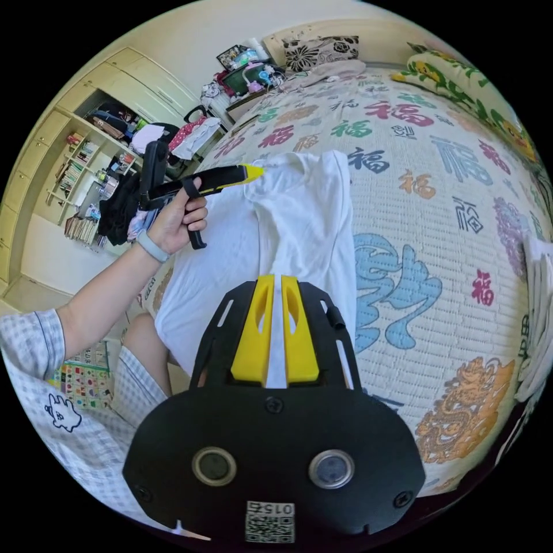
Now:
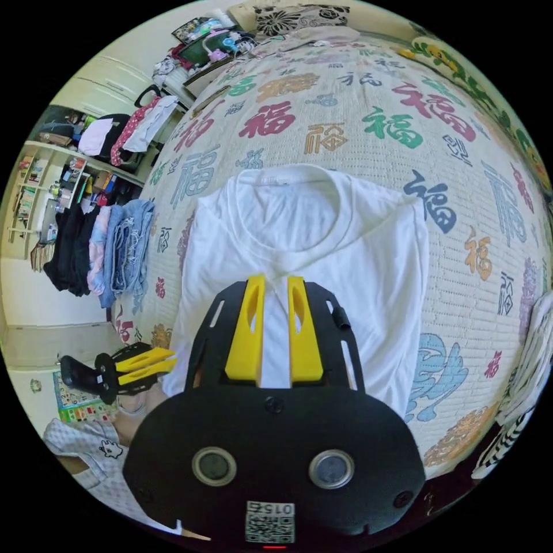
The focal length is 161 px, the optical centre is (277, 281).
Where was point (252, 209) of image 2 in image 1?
[255, 182]
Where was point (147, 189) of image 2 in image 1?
hidden
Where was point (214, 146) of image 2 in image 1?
[242, 153]
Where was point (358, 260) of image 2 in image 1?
[309, 194]
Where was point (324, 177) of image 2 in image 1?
[296, 159]
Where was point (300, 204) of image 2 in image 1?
[282, 175]
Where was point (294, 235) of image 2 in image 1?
[275, 190]
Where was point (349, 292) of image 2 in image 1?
[302, 210]
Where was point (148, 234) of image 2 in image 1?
hidden
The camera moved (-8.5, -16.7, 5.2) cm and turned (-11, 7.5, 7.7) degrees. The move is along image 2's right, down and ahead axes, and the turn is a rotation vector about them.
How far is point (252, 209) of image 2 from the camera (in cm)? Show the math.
Match in image 1: (255, 182)
Lens distortion: too large to triangulate
Depth ≈ 21.1 cm
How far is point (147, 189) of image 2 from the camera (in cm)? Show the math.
Match in image 1: hidden, so can't triangulate
Depth ≈ 38.4 cm
